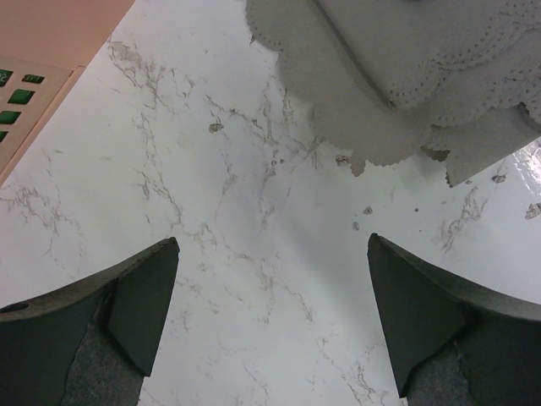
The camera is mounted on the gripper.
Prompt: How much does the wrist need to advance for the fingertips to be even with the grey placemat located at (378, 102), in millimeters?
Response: 74mm.

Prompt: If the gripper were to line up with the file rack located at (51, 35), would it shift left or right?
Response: Left.

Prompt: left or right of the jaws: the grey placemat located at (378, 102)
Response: Right.

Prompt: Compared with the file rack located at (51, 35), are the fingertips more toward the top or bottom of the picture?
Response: Bottom.

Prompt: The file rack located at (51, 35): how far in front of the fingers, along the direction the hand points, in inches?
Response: 4.8in.

